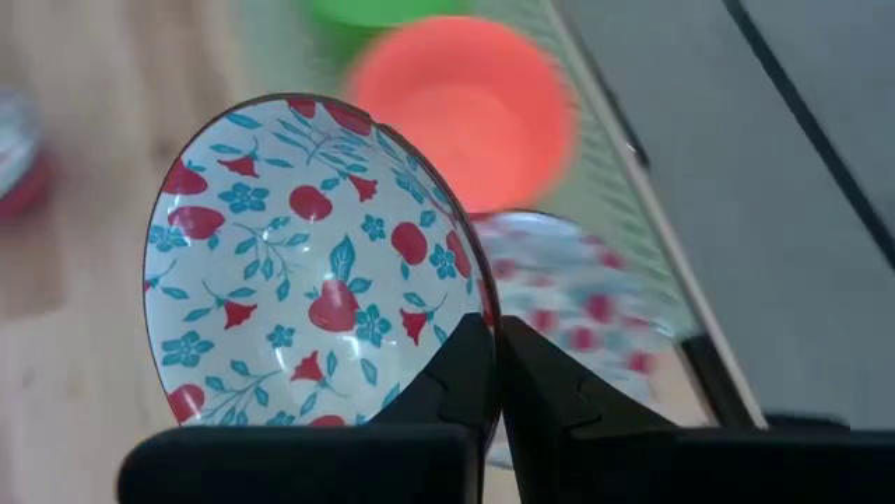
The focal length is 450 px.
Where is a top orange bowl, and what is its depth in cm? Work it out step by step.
Location: (452, 79)
Edges: (397, 30), (556, 179)
Size in pixels = sqrt((556 - 397)^2 + (179 - 30)^2) = 218 px
Physical size: about 11.9 cm
Depth = focal length * physical size / size in pixels = 450 * 11.9 / 218 = 24.6 cm
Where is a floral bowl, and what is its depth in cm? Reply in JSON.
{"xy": [315, 270], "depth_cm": 15.9}
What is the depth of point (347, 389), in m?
0.155
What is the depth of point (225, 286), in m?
0.161
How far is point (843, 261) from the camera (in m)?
1.422
